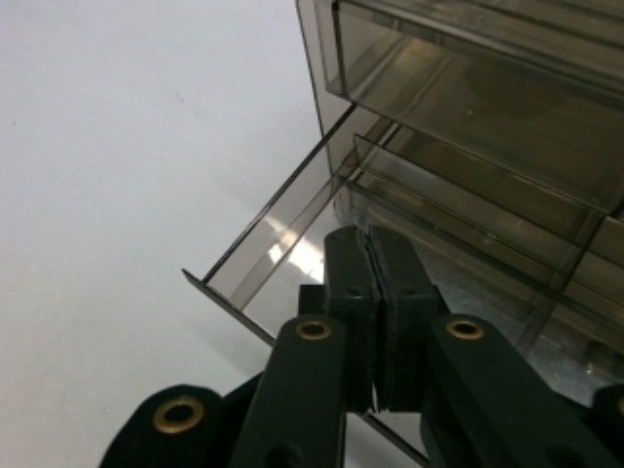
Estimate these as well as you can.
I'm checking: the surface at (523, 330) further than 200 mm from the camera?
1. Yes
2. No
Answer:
2
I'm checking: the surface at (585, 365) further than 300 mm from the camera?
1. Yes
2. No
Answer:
2
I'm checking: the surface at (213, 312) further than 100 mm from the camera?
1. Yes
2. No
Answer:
1
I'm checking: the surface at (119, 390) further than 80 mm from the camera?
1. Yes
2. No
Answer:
1
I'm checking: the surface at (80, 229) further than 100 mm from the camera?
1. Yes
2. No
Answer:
1
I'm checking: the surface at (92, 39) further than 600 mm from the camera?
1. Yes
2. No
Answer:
2
